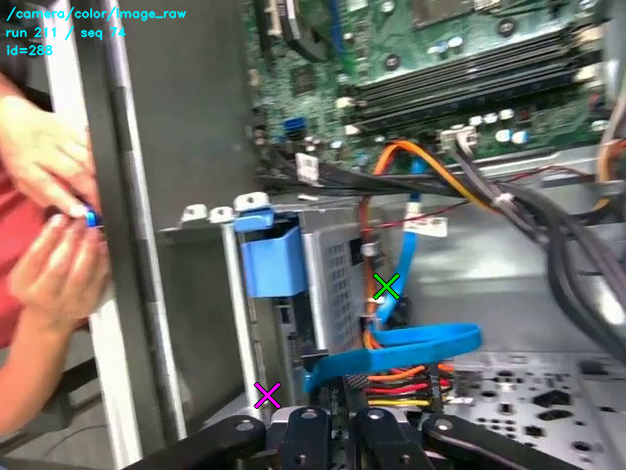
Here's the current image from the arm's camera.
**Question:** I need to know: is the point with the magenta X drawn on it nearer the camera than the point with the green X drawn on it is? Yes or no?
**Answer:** Yes

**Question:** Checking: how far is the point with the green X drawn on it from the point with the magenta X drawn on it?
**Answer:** Approx. 11.2 centimetres

